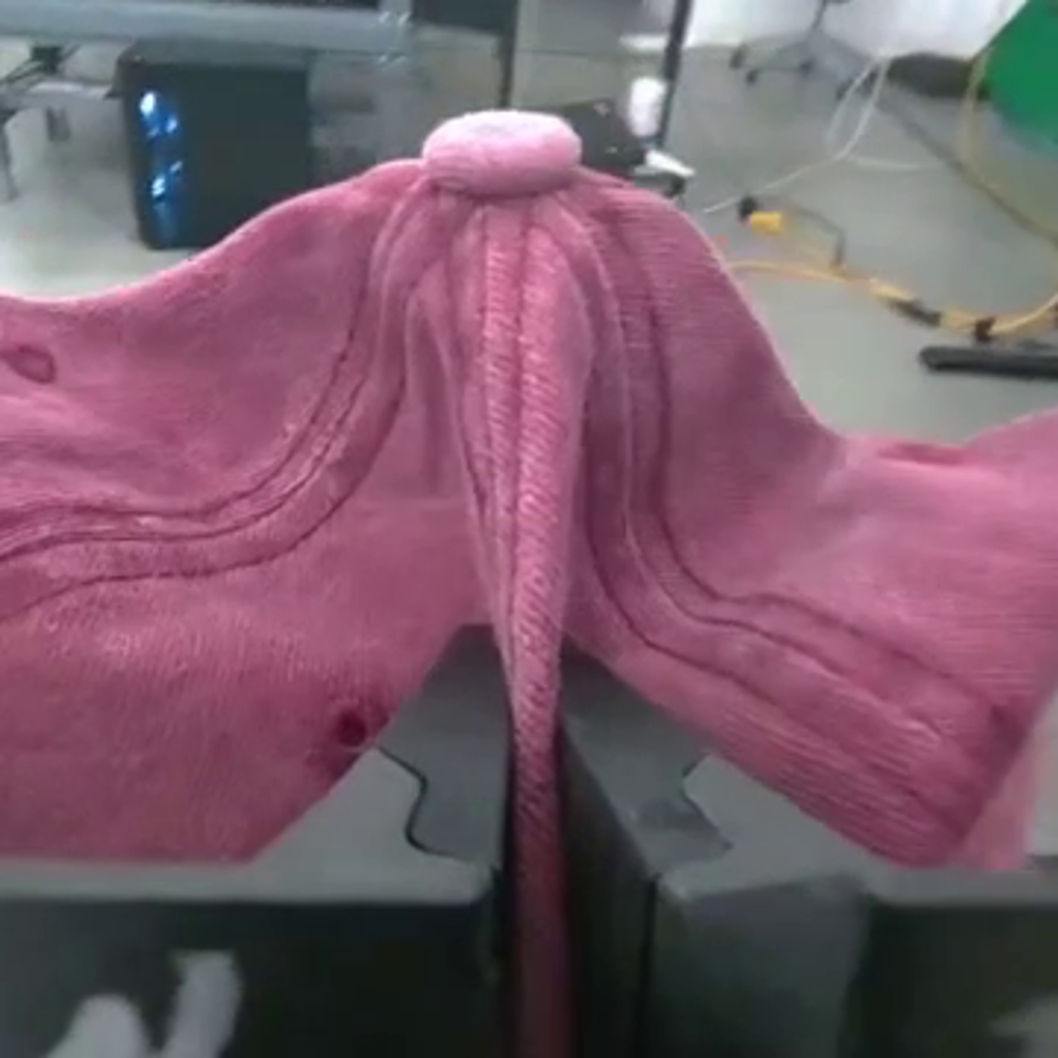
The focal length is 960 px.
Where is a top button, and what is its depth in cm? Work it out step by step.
Position in the image: (506, 145)
Edges: (424, 154), (580, 154)
Span in the image = 580 - 424 = 156 px
True span ≈ 2.0 cm
Depth = focal length · true span / span in the image = 960 · 2.0 / 156 = 12.3 cm
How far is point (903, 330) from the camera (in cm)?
270.7
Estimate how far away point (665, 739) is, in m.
0.077
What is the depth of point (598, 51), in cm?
397.7
